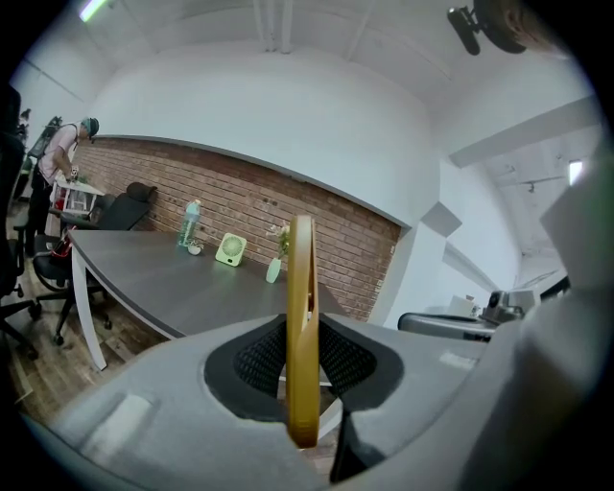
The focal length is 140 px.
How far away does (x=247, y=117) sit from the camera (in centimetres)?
83.1

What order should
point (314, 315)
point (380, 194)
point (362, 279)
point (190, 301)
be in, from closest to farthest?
1. point (314, 315)
2. point (190, 301)
3. point (380, 194)
4. point (362, 279)

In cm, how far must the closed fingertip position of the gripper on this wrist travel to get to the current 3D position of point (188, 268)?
59.9

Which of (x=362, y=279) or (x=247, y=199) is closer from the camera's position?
(x=247, y=199)

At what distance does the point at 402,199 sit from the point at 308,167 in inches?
30.41

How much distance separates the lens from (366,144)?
0.947 meters

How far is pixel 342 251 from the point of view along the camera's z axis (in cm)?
109.8

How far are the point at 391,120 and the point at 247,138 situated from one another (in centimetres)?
126.7

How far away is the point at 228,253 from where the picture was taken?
29.12 inches

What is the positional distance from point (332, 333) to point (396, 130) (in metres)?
1.613

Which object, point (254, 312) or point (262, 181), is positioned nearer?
point (254, 312)

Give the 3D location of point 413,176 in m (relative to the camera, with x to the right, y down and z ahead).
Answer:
(0.928, -0.575, 1.006)

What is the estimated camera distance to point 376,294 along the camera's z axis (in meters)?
1.151

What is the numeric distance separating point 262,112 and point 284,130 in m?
0.254

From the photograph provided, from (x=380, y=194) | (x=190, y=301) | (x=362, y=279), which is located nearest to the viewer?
(x=190, y=301)

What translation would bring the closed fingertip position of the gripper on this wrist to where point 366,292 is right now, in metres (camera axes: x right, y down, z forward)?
(0.511, 0.364, 1.028)

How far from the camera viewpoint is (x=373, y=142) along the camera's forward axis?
0.954 metres

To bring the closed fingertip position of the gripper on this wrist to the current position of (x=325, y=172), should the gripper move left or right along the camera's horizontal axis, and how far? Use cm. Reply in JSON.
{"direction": "right", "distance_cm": 12.9}

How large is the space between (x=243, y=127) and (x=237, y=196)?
52.0 centimetres

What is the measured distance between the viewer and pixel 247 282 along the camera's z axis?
0.610m

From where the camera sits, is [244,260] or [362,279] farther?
[362,279]

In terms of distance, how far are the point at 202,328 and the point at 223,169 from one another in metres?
1.120

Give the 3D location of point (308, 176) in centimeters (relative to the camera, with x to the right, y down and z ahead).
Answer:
(1.9, -45.1, 92.3)

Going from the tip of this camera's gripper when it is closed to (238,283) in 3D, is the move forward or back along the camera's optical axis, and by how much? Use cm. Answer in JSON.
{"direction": "forward", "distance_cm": 45.1}

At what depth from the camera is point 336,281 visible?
3.608ft

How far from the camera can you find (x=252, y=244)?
101.2 centimetres

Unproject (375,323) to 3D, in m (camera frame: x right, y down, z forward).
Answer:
(0.578, 0.662, 1.041)
